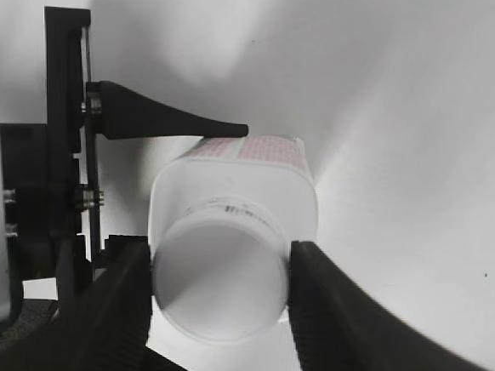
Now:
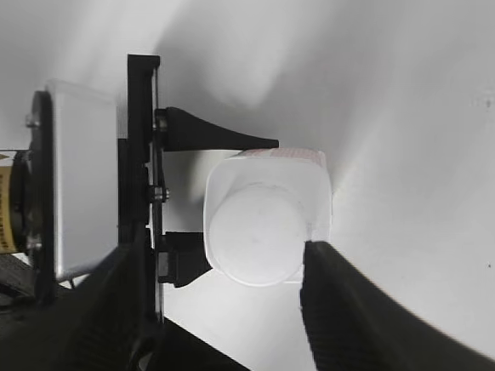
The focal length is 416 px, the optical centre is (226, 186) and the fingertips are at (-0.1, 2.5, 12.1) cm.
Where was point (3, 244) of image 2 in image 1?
out of view
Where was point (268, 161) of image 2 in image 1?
[233, 166]
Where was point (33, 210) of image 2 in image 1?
out of view
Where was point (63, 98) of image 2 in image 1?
out of view
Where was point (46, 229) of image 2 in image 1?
out of view
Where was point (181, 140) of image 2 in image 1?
[119, 127]
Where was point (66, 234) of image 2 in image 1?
out of view
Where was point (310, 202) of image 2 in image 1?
[288, 221]
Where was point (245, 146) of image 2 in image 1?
[205, 133]
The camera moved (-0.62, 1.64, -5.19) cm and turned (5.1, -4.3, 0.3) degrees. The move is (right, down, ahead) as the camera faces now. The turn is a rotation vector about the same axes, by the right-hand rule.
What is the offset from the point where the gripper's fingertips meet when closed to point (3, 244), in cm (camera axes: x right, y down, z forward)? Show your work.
In image 1: out of view, so can't triangulate
Depth by eye ≈ 21.6 cm
Right of the camera ≈ -11.4 cm
Down from the camera ≈ 3.0 cm
Offset = (right, down, depth) − fingertips = (-11.4, 3.0, 21.6) − (-0.1, 2.5, 12.1) = (-11.3, 0.5, 9.5) cm
Between the fingers? no
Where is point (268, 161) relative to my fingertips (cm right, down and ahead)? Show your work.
In image 1: (233, 166)
Lens distortion: small
Corrected for the turn = (233, 166) rotated by (-5.1, 4.3, -0.3) degrees = (264, 203)
Parallax in y = 203 − 161 = 42 px
Pixels from centre = 203 − 186 = 17 px
Depth = (focal length × move down − pixels from centre × move ahead) ÷ parallax = (416 × 1.64 − 17 × (-5.19)) ÷ 42 = (682.24 − (-88.23)) ÷ 42 = 770.47 ÷ 42 = 18.3 cm
Right of the camera = (x − centre x) × depth ÷ focal length = (268 − 226) × 18.3 ÷ 416 = 1.8 cm
Down from the camera = (y − centre y) × depth ÷ focal length = (161 − 186) × 18.3 ÷ 416 = -1.1 cm
Offset = (right, down, depth) − fingertips = (1.8, -1.1, 18.3) − (-0.1, 2.5, 12.1) = (1.9, -3.6, 6.2) cm
Between the fingers? no
